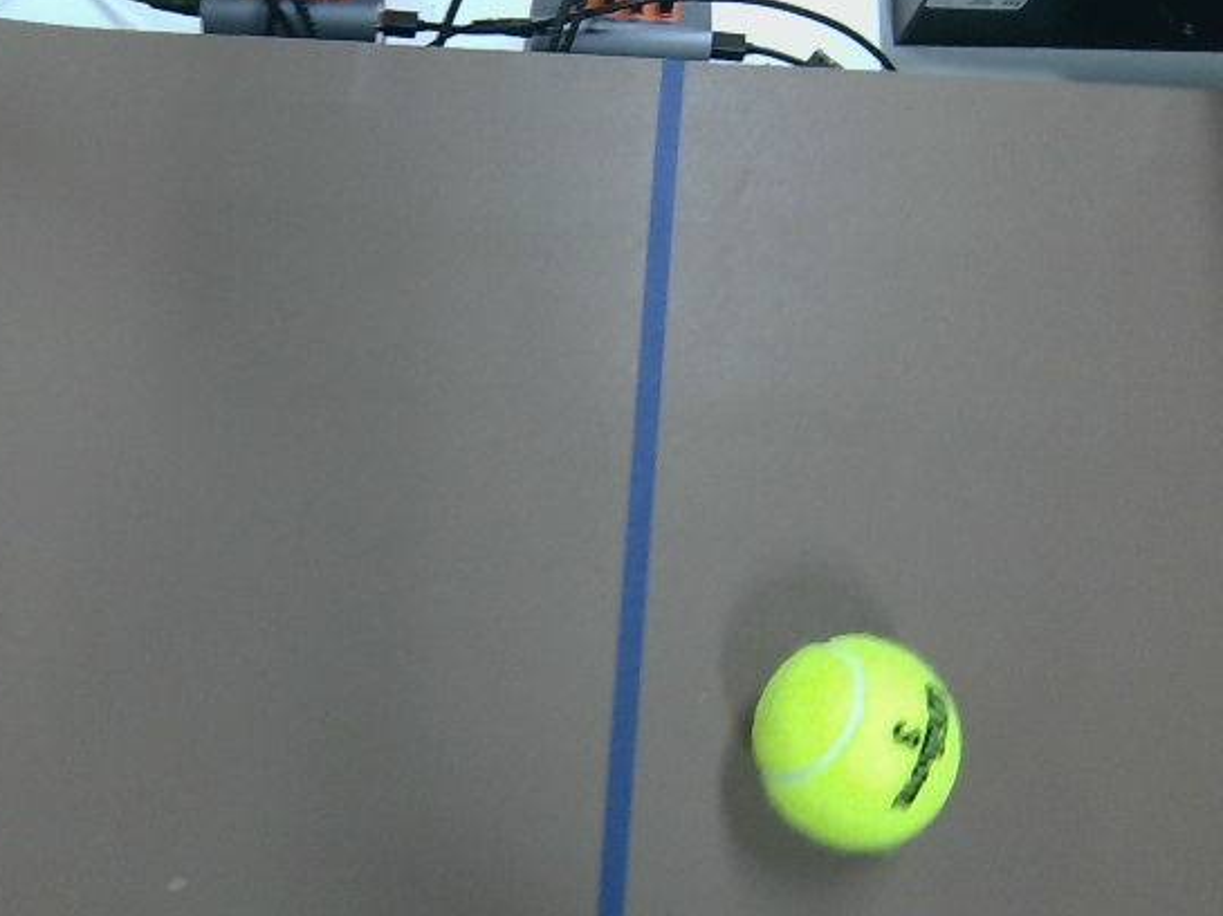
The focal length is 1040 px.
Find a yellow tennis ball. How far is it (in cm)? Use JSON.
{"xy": [856, 737], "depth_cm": 33.9}
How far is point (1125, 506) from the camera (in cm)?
41.6
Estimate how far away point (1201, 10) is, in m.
0.51
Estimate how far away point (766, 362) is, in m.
0.43
